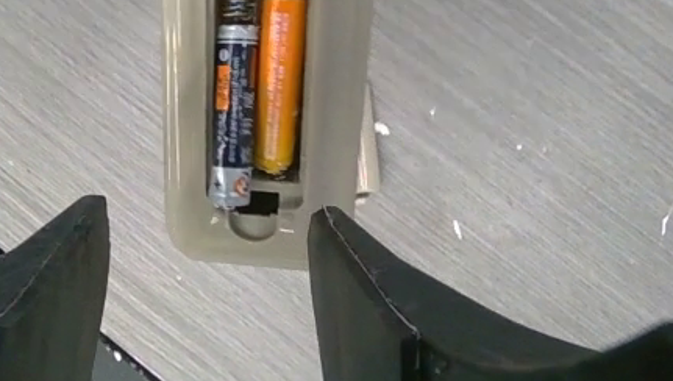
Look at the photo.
How far back from the lens is the spot at 450,32? Roughly is fine.
Answer: 336 mm
How far back from the lens is the spot at 531,181? Roughly is fine.
Answer: 353 mm
How far back from the lens is the spot at 472,224? Roughly is fine.
Answer: 359 mm
How far back from the lens is the spot at 297,192? Roughly is fine.
Answer: 166 mm
